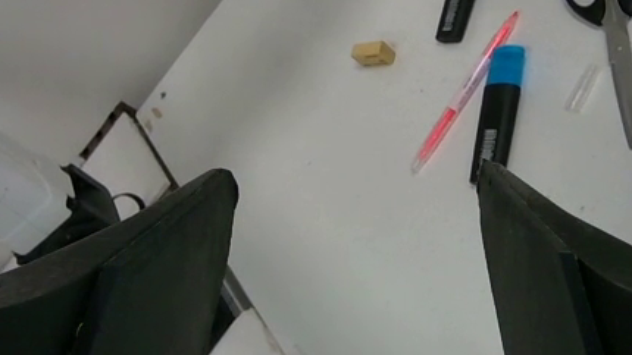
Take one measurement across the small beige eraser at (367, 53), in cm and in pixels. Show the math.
Actual size ≈ 3.7 cm
Opposite edges: (352, 53), (394, 53)
Size in pixels = 394 - 352 = 42 px
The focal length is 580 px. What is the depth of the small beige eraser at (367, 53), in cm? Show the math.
Depth = focal length * actual size / size in pixels = 580 * 3.7 / 42 = 51.1 cm
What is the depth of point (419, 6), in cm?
52.0
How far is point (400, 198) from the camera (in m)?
0.434
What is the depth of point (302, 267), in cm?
46.0
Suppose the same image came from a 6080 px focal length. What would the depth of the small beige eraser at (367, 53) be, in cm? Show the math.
Depth = focal length * actual size / size in pixels = 6080 * 3.7 / 42 = 535.6 cm
